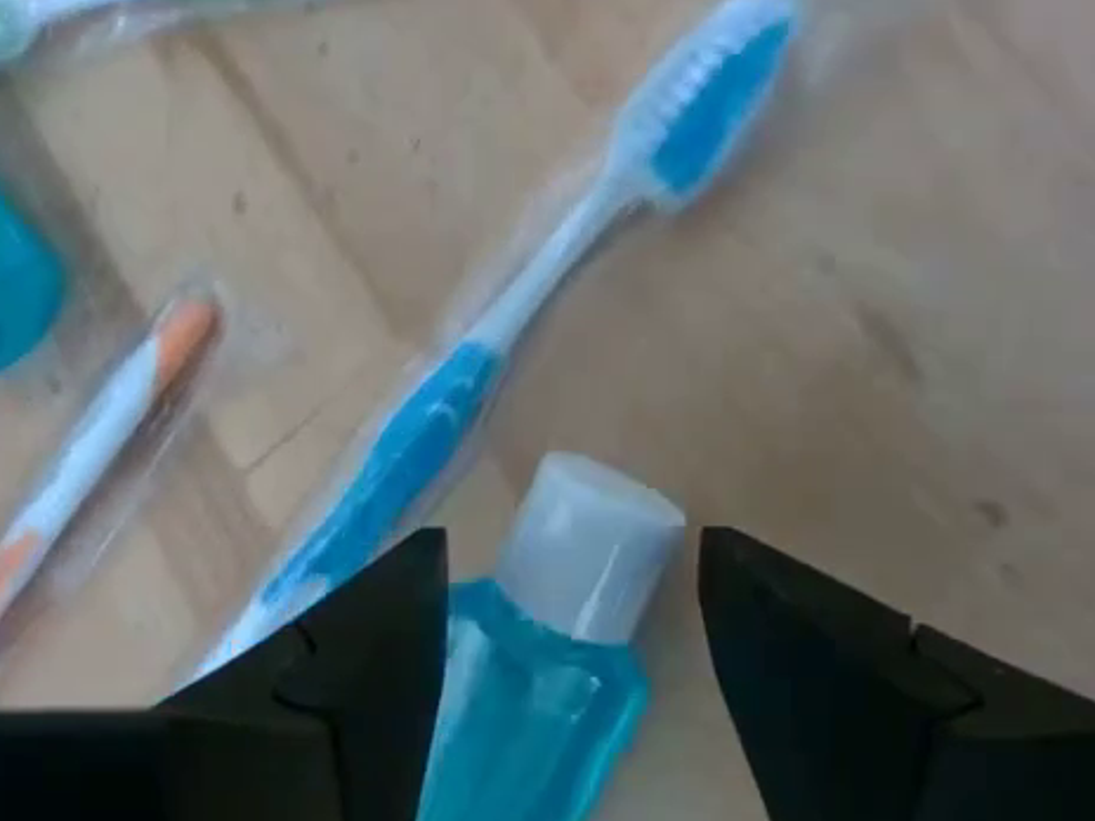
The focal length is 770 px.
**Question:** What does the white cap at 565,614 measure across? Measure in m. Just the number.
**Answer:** 0.023

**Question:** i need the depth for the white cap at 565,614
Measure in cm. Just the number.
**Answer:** 11.1

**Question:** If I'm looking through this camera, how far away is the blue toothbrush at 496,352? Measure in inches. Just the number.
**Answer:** 4.9

